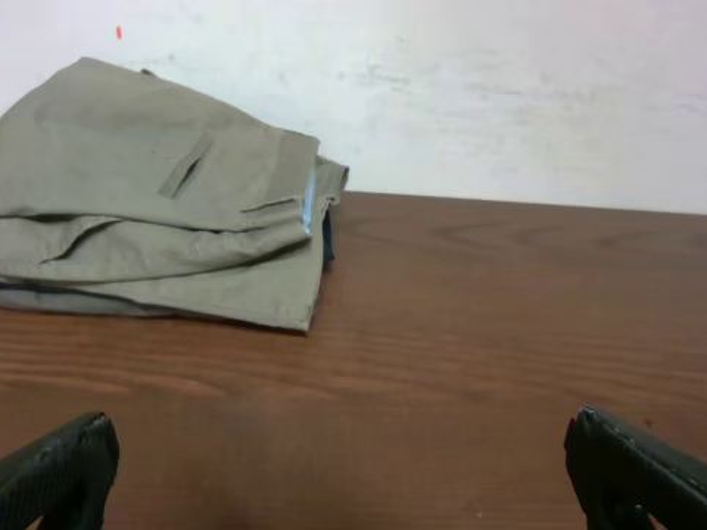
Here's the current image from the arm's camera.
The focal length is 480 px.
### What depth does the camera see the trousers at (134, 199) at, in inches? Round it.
14

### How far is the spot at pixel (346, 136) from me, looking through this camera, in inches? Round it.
23

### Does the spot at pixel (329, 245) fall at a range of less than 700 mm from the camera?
yep

